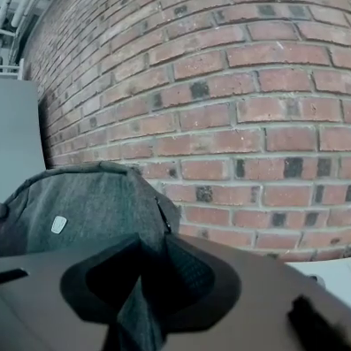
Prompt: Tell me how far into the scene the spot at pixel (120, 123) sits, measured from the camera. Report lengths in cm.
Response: Roughly 35.4 cm

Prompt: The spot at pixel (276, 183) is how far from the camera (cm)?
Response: Roughly 25.8 cm

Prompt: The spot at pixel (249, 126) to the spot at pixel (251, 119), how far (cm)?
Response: Roughly 1.3 cm

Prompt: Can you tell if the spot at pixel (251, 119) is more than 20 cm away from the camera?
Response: Yes

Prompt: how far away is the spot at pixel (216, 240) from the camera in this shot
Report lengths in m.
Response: Roughly 0.341 m

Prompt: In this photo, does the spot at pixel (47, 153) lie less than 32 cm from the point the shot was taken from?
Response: No

